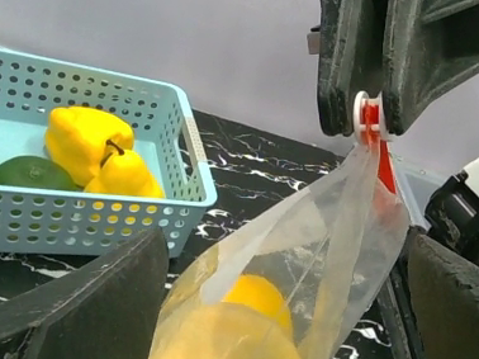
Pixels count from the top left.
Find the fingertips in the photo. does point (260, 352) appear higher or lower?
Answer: lower
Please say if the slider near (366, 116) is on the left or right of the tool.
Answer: right
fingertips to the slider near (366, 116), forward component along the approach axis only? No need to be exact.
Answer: roughly 2 centimetres
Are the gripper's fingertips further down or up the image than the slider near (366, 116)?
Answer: down
